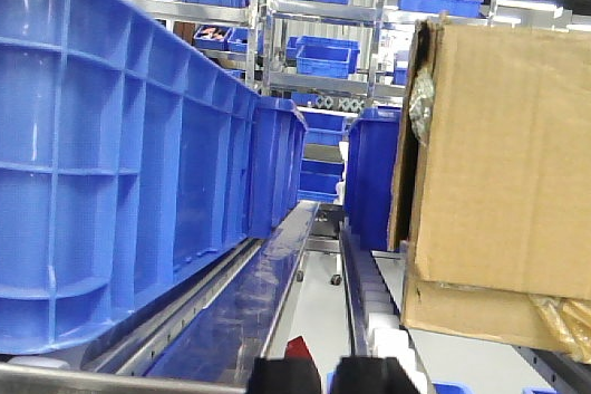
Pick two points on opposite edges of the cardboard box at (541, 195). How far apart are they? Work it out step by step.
Real span ≈ 19.1 cm
Edges: (530, 347), (555, 31)
Apparent span = √((555 − 530)² + (347 − 31)²) = 317 px
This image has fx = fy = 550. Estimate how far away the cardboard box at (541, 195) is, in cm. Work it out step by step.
Depth = focal length × real span / apparent span = 550 × 19.1 / 317 = 33.1 cm
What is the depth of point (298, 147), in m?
0.923
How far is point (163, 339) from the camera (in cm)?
31.9
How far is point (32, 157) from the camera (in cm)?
22.8
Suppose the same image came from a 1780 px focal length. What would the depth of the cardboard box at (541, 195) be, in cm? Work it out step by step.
Depth = focal length × real span / apparent span = 1780 × 19.1 / 317 = 107.2 cm
